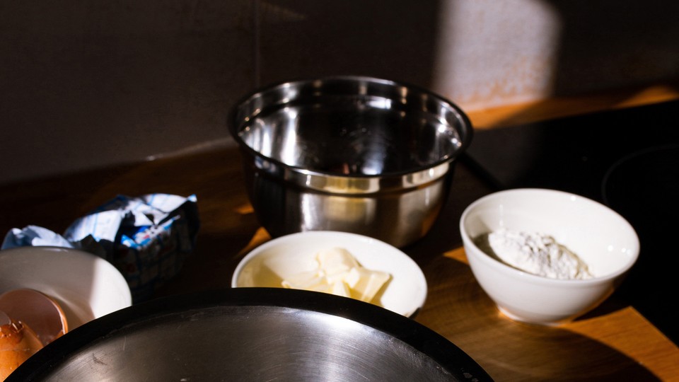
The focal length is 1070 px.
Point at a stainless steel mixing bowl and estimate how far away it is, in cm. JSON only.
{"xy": [350, 155], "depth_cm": 96.9}
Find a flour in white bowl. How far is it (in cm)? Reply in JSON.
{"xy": [535, 254], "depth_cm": 81.8}
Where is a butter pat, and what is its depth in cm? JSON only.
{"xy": [340, 277], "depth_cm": 78.7}
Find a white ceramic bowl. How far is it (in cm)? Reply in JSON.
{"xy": [358, 246], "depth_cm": 81.4}
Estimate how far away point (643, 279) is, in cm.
86.3
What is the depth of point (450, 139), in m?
0.915
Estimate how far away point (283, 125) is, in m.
0.938
